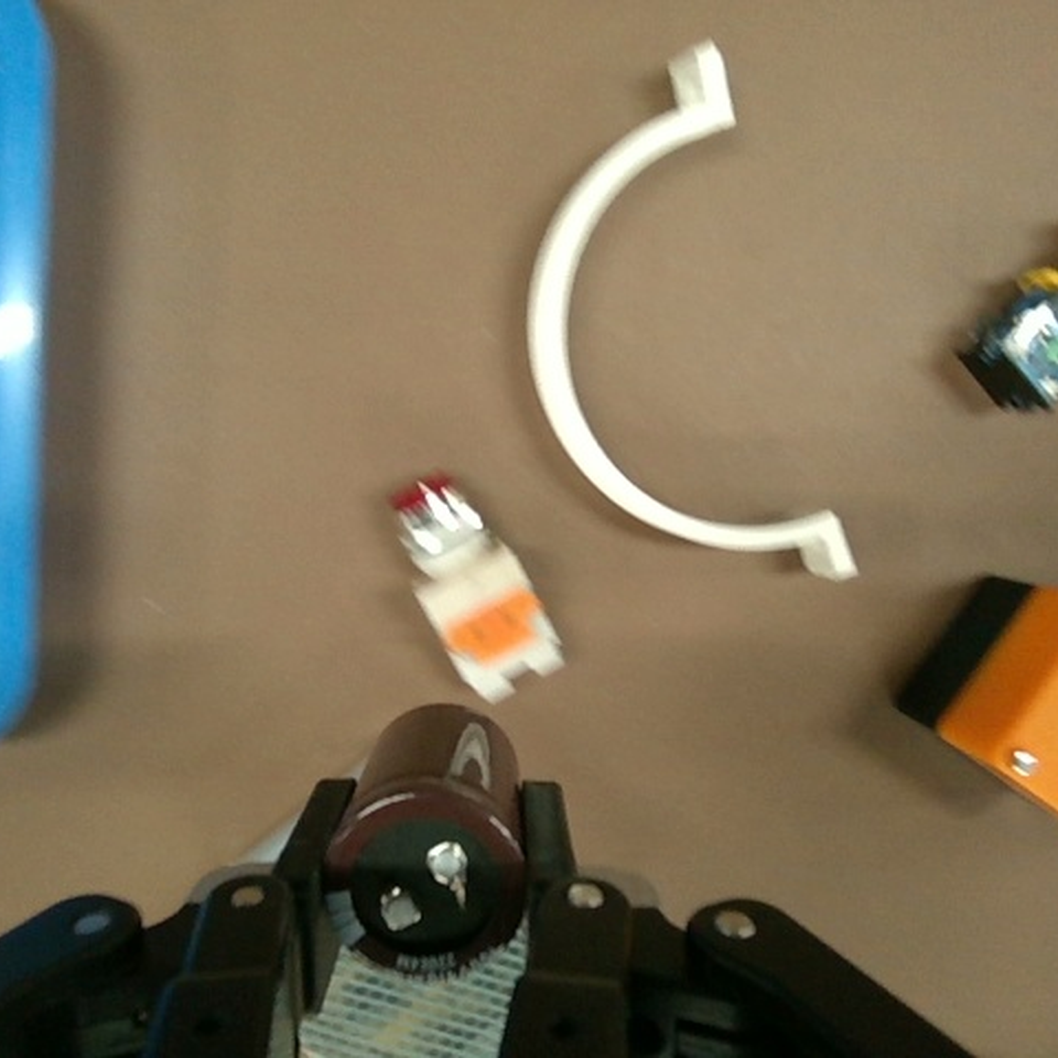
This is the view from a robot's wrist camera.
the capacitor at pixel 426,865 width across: 2.9 cm
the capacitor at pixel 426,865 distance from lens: 12.9 cm
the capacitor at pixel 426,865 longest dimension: 4.8 cm
